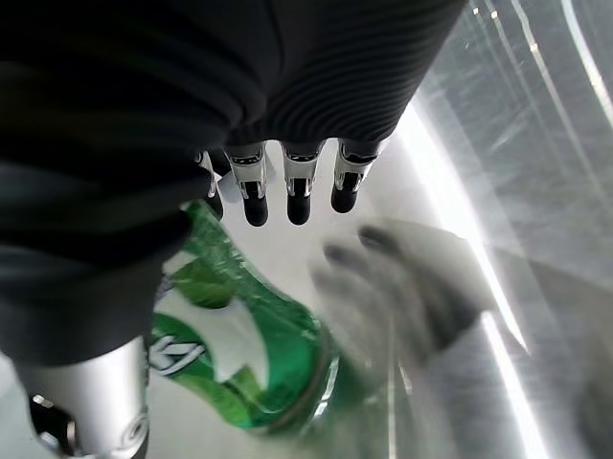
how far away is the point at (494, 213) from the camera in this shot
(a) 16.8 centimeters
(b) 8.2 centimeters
(a)
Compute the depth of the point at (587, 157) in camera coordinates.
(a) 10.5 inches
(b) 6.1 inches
(b)
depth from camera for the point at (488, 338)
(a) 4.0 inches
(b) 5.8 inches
(b)
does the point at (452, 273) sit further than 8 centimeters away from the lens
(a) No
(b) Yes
(b)
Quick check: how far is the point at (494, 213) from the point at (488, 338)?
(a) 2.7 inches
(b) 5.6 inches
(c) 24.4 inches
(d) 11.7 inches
(a)
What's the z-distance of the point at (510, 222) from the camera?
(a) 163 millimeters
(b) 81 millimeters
(a)
